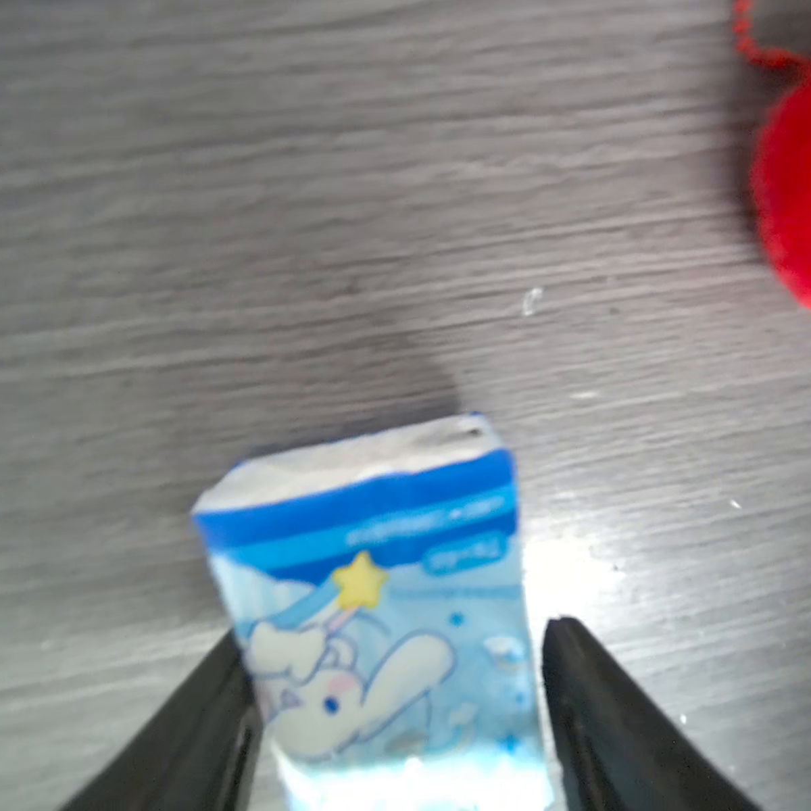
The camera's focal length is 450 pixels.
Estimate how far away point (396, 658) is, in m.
0.077
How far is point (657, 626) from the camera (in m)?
0.119
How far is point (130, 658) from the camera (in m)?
0.098
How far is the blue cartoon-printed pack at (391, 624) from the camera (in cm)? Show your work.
Actual size: about 4.8 cm
Opposite edges: (239, 642), (524, 610)
Size in pixels = sqrt((524 - 239)^2 + (642 - 610)^2) = 287 px
Depth = focal length * actual size / size in pixels = 450 * 4.8 / 287 = 7.5 cm
